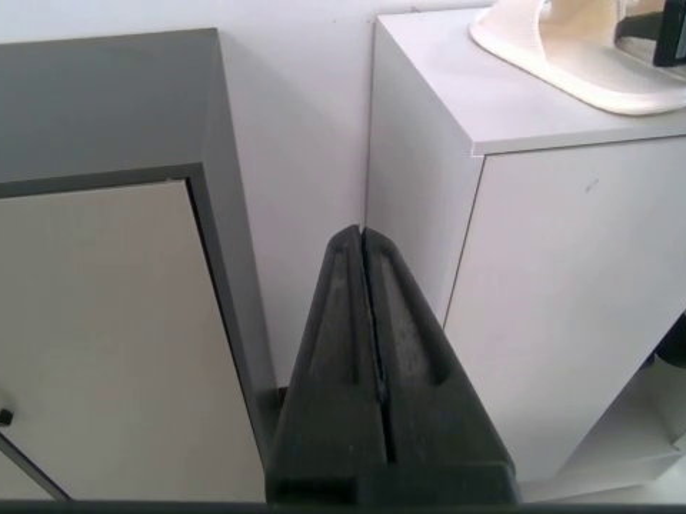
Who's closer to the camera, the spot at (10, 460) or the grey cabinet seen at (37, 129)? The grey cabinet seen at (37, 129) is the nearer one.
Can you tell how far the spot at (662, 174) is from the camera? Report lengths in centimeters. Close to 31.8 centimeters.
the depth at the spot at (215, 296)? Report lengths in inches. Close to 13.3 inches.
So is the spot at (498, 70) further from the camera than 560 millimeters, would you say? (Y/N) N
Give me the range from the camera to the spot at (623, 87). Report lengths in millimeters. 304 millimeters, roughly.
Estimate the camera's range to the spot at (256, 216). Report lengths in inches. 24.3 inches or so.
